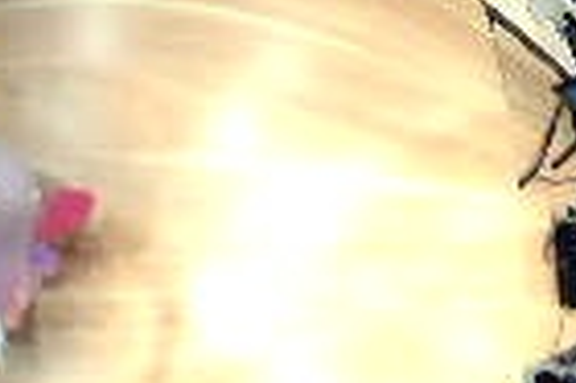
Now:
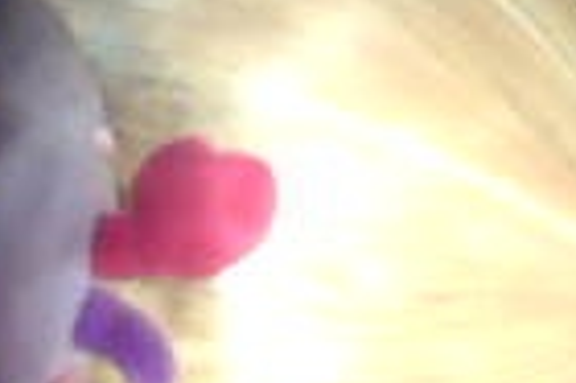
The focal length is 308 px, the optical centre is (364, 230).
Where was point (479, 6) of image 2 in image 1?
[266, 44]
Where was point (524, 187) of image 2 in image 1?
[326, 162]
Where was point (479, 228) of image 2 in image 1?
[279, 198]
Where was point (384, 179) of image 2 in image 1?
[193, 180]
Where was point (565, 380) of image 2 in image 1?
[448, 318]
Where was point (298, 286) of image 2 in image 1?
[148, 248]
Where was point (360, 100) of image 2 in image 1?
[171, 140]
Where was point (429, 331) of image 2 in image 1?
[248, 272]
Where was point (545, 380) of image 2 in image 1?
[411, 317]
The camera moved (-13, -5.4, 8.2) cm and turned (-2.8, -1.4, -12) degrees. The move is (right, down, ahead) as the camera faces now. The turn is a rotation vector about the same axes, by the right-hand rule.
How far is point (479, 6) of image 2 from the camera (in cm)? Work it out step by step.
Match in image 1: (266, 44)
Lens distortion: too large to triangulate
Estimated depth ≈ 17.9 cm
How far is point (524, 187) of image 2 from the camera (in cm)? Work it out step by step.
Match in image 1: (326, 162)
Lens distortion: too large to triangulate
Estimated depth ≈ 20.6 cm
